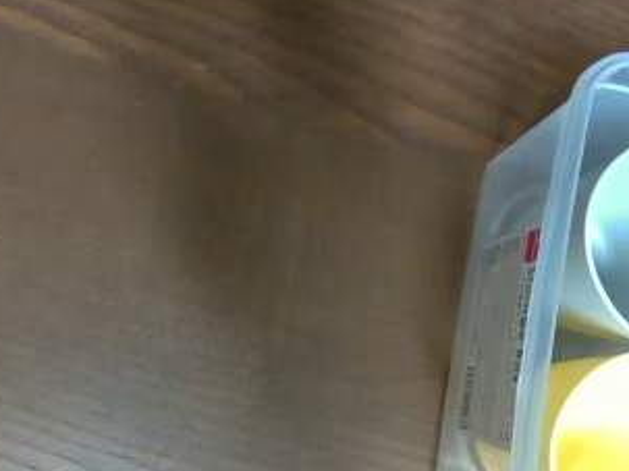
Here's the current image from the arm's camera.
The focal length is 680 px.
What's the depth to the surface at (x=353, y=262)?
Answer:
The surface at (x=353, y=262) sits 30.8 centimetres from the camera.
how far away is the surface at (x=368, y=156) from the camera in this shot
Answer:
The range from the camera to the surface at (x=368, y=156) is 31.7 centimetres.
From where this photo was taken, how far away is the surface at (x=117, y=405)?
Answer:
Measured from the camera, the surface at (x=117, y=405) is 27.9 centimetres away.
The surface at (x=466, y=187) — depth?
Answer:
Measured from the camera, the surface at (x=466, y=187) is 32.4 centimetres away.
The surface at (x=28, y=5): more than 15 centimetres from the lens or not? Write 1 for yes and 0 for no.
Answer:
1
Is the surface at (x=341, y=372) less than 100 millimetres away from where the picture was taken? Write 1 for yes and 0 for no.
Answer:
0
